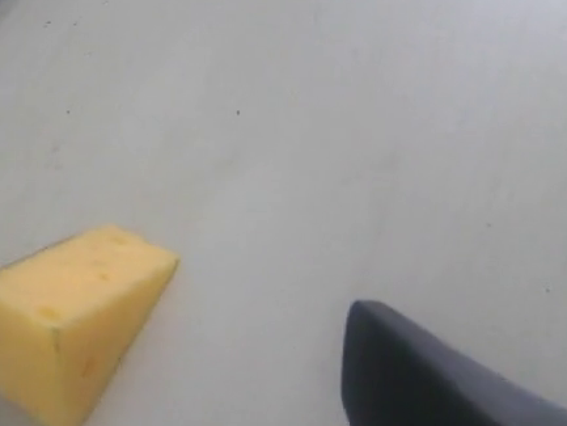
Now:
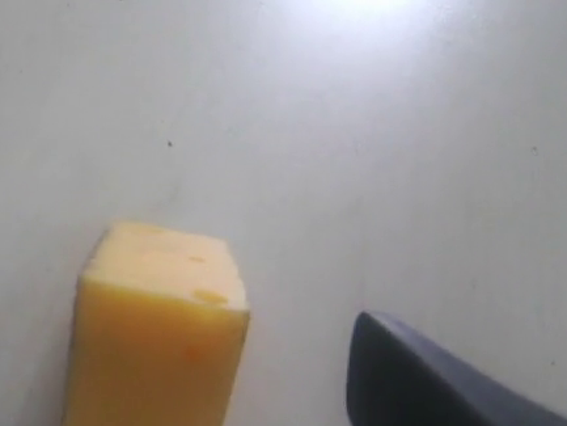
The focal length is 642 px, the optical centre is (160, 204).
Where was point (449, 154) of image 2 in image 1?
[499, 107]
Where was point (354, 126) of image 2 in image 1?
[409, 87]
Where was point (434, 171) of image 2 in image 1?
[478, 125]
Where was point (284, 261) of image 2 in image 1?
[319, 213]
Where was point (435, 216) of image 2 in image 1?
[467, 169]
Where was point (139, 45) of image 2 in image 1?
[227, 27]
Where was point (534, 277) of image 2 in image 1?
[552, 222]
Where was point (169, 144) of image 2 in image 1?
[240, 116]
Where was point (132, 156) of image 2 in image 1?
[209, 129]
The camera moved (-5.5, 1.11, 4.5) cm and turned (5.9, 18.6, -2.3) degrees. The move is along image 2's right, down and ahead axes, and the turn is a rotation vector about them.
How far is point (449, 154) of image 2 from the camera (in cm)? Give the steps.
In image 1: (499, 107)
Lens distortion: small
With the camera's turn undone = (499, 107) rotated by (-5.9, -18.6, 2.3) degrees = (264, 189)
Shift in x = 264 - 449 = -185 px
Pixels from centre = 264 - 160 = 104 px
Depth = (focal length * move right - pixels from centre * move ahead) / shift = (642 * (-5.5) - 104 * 4.5) / (-185) = (-3531 - 468) / (-185) = -3999 / (-185) = 21.6 cm
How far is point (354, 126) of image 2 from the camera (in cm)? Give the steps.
In image 1: (409, 87)
Lens distortion: small
With the camera's turn undone = (409, 87) rotated by (-5.9, -18.6, 2.3) degrees = (190, 166)
Shift in x = 190 - 354 = -164 px
Pixels from centre = 190 - 160 = 30 px
Depth = (focal length * move right - pixels from centre * move ahead) / shift = (642 * (-5.5) - 30 * 4.5) / (-164) = (-3531 - 135) / (-164) = -3666 / (-164) = 22.4 cm
